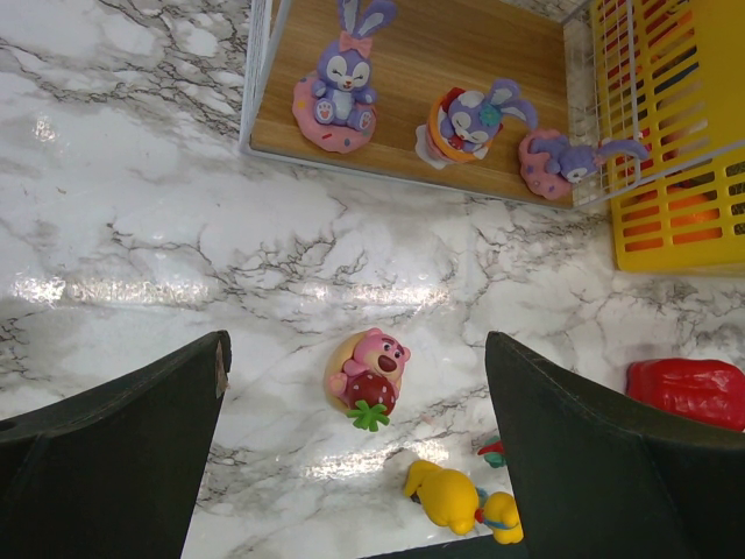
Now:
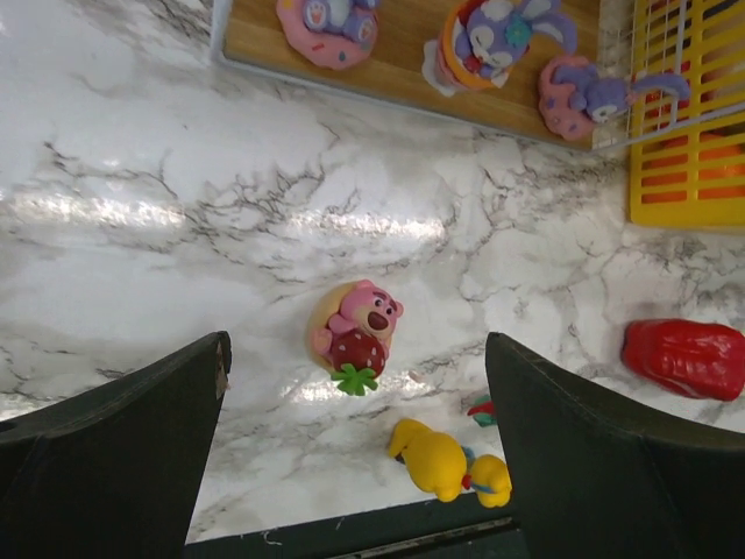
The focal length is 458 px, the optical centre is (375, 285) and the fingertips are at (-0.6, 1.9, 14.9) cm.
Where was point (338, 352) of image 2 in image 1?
[352, 392]
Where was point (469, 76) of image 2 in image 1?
[454, 151]
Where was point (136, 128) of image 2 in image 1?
[179, 208]
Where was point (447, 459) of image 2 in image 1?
[459, 491]
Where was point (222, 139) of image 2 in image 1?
[249, 213]
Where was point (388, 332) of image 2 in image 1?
[397, 374]
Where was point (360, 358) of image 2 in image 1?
[373, 396]
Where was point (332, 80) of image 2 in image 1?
[339, 161]
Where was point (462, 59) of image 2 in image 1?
[447, 139]
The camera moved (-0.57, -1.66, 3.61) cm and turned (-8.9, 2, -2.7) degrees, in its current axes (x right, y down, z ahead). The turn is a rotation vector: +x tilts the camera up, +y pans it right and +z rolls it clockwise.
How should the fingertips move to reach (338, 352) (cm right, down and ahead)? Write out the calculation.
Match in image 1: (352, 392)
Lens distortion: small
Corrected for the turn = (352, 392) rotated by (8.9, -2, 2.7) degrees = (333, 318)
Shift in y = 318 - 352 = -34 px
Pixels from centre = 318 - 285 = 33 px
Depth = (focal length × move down - pixels from centre × move ahead) / shift = (458 × (-1.66) - 33 × 3.61) / (-34) = (-760.28 - 119.13) / (-34) = -879.41 / (-34) = 25.9 cm
Right of the camera = (x - centre x) × depth / focal length = (338 - 375) × 25.9 / 458 = -2.1 cm
Down from the camera = (y - centre y) × depth / focal length = (352 - 285) × 25.9 / 458 = 3.8 cm
Offset = (right, down, depth) - fingertips = (-2.1, 3.8, 25.9) - (-0.6, 1.9, 14.9) = (-1.5, 1.9, 11.0) cm
Is that point where the fingertips would close? no
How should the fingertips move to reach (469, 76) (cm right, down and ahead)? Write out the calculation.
Match in image 1: (454, 151)
Lens distortion: small
Corrected for the turn = (454, 151) rotated by (8.9, -2, 2.7) degrees = (450, 74)
Shift in x = 450 - 469 = -19 px
Pixels from centre = 450 - 375 = 75 px
Depth = (focal length × move right - pixels from centre × move ahead) / shift = (458 × (-0.57) - 75 × 3.61) / (-19) = (-261.06 - 270.75) / (-19) = -531.81 / (-19) = 28.0 cm
Right of the camera = (x - centre x) × depth / focal length = (469 - 375) × 28.0 / 458 = 5.7 cm
Down from the camera = (y - centre y) × depth / focal length = (76 - 285) × 28.0 / 458 = -12.8 cm
Offset = (right, down, depth) - fingertips = (5.7, -12.8, 28.0) - (-0.6, 1.9, 14.9) = (6.3, -14.7, 13.1) cm
Is that point where the fingertips would close? no
